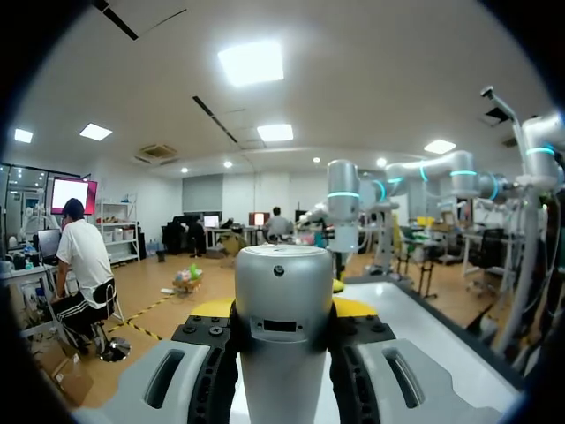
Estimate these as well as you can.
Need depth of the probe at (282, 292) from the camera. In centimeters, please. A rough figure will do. 7 cm.
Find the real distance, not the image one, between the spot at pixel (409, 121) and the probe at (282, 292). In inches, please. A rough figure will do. 136 in.
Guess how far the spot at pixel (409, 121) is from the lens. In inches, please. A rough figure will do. 91 in.
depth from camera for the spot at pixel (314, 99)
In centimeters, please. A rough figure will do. 215 cm.
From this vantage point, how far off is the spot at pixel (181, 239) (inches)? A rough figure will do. 189 in.
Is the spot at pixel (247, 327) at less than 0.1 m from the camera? Yes.
